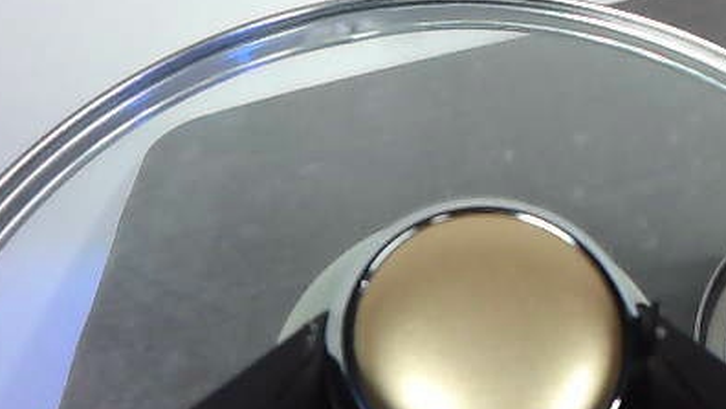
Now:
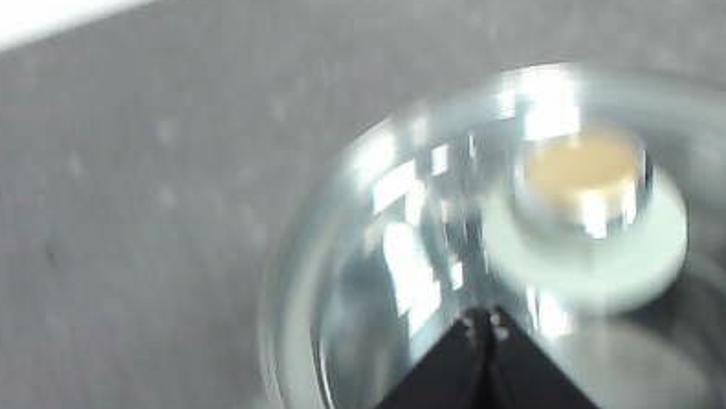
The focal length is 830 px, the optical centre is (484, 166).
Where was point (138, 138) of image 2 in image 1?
[555, 140]
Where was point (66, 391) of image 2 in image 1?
hidden
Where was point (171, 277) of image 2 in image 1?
hidden
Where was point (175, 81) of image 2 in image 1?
[587, 94]
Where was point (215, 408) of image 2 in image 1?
hidden
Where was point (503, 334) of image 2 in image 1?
on the gripper
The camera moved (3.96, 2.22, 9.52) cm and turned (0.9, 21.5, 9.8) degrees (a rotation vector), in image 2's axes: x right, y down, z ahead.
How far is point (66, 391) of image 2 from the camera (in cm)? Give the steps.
Match in image 1: hidden, so can't triangulate
Depth by eye ≈ 45.7 cm
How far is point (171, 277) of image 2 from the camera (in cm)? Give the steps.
Match in image 1: hidden, so can't triangulate
Depth by eye ≈ 51.1 cm
